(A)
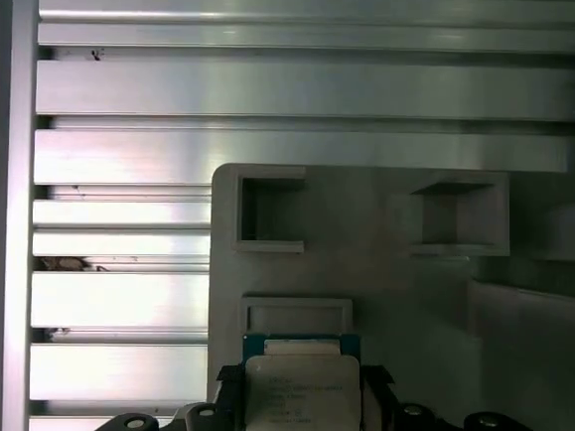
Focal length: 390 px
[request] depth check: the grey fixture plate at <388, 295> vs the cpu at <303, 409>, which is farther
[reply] grey fixture plate
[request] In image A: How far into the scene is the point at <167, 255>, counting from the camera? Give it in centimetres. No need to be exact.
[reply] 22
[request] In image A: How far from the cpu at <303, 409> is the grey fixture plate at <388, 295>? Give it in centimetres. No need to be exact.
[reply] 9
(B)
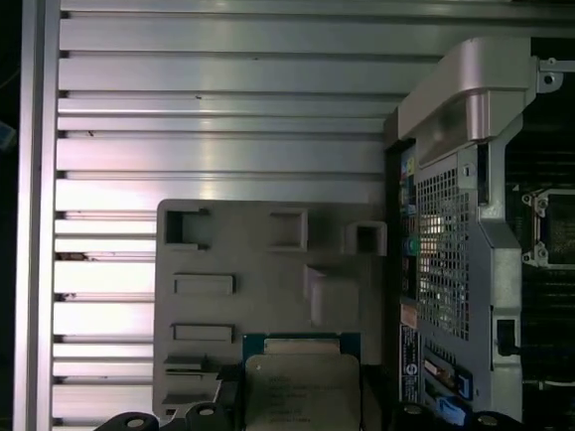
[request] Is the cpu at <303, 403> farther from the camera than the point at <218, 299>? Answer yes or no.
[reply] No.
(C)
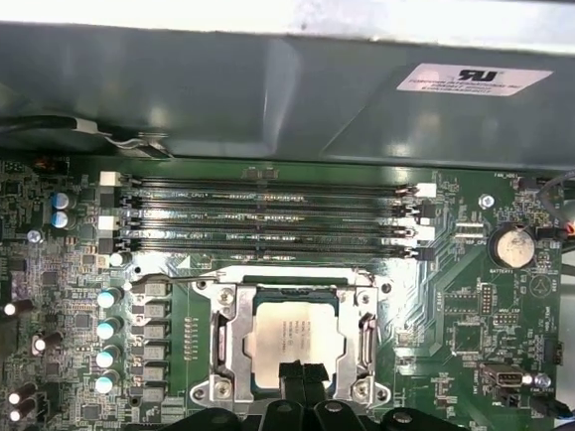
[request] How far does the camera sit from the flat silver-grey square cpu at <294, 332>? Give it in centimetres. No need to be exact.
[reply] 19
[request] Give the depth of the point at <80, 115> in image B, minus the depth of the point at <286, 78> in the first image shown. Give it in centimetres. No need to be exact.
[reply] 16
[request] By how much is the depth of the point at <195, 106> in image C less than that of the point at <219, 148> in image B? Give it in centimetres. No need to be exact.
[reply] 26
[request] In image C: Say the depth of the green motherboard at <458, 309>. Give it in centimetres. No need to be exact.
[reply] 21
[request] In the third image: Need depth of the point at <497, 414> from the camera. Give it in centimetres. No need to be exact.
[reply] 21
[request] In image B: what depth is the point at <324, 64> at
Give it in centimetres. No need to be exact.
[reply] 39
